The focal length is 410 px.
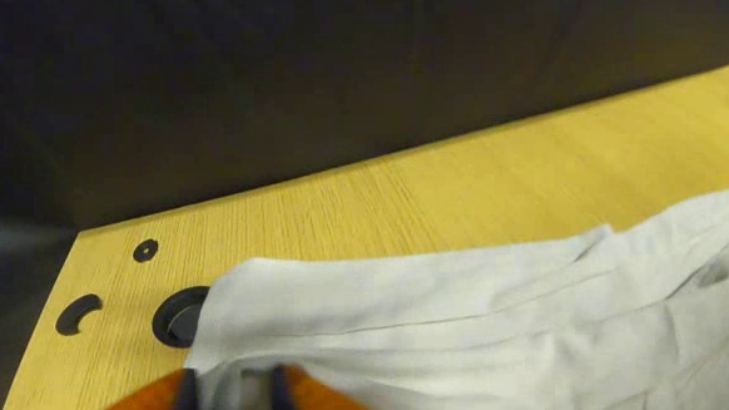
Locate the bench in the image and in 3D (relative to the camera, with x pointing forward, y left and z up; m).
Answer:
(435,198), at (0.293, -0.053, 0.005)

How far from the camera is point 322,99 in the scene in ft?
0.835

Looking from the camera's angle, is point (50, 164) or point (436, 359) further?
point (50, 164)

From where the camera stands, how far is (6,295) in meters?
0.278

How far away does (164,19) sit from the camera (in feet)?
0.555

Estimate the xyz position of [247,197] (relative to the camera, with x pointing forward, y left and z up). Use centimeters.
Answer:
(32.2, 9.7, 0.7)

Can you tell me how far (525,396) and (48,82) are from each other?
1.039ft

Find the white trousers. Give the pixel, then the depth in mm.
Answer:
(560, 336), 172 mm

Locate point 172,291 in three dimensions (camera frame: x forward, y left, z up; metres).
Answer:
(0.249, 0.130, -0.071)

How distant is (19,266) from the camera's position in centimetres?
28.2

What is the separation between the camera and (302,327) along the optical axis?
0.664 ft

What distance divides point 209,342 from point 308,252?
0.320 ft

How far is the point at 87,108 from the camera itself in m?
0.197

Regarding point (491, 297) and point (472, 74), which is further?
point (472, 74)

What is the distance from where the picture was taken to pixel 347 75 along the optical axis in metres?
0.242

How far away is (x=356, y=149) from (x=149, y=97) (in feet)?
0.527

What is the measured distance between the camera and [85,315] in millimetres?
232

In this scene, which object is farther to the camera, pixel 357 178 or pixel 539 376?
pixel 357 178

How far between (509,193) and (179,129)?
0.238 metres
